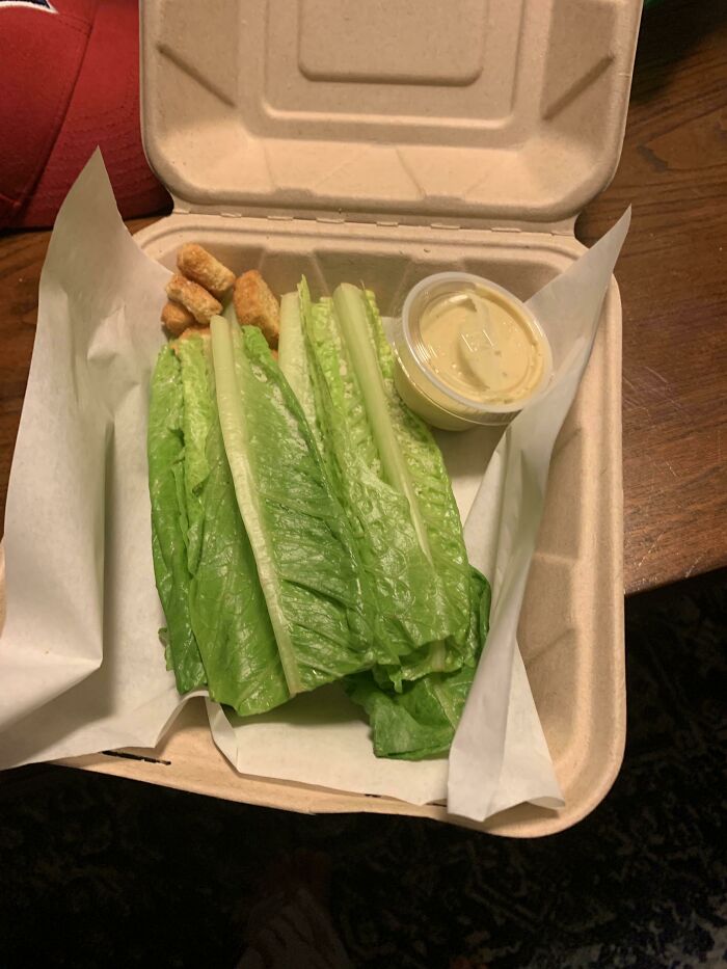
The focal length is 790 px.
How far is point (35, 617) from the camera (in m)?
0.28
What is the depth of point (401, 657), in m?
0.30
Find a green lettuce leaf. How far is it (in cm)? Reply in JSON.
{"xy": [429, 509], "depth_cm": 33.0}
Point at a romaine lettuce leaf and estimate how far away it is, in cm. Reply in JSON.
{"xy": [389, 485], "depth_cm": 32.4}
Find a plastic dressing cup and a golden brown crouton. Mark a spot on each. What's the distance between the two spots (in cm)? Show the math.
Plastic dressing cup: at (468, 351), depth ~ 34.3 cm
Golden brown crouton: at (257, 305), depth ~ 35.2 cm
Offset across the image ~ 9.5 cm
Depth offset = 35.2 - 34.3 = 0.9 cm
Straight-line distance = sqrt(offset across the image**2 + depth offset**2) = sqrt(9.5**2 + 0.9**2) = 9.5 cm
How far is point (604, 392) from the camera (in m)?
0.33
